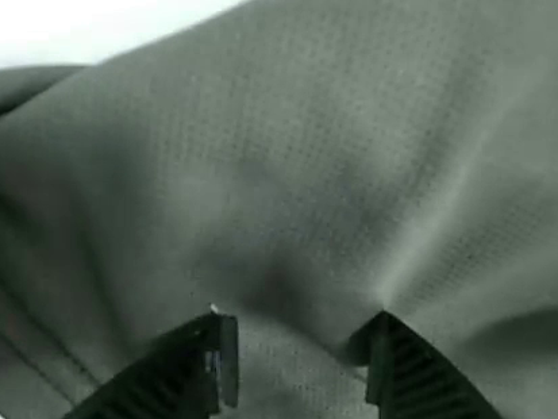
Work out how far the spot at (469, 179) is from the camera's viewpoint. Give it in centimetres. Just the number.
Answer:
11.0
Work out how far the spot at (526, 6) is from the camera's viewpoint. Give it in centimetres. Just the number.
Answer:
9.5
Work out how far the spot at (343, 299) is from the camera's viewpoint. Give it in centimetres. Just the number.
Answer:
12.0
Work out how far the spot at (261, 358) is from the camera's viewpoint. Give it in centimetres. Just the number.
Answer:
13.0
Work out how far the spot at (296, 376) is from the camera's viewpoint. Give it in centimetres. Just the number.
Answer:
13.4
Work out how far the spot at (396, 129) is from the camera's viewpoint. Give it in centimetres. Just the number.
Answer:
10.0
